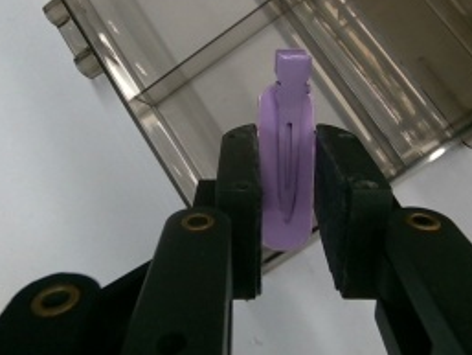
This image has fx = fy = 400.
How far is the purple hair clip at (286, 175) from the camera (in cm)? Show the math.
Real size ≈ 5.2 cm
Endpoints: (286, 50), (286, 251)
Size in the image = 251 - 50 = 201 px
Distance = focal length * real size / size in the image = 400 * 5.2 / 201 = 10.3 cm
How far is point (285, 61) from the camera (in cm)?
9.0
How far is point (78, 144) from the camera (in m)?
0.164
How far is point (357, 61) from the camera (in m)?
0.152
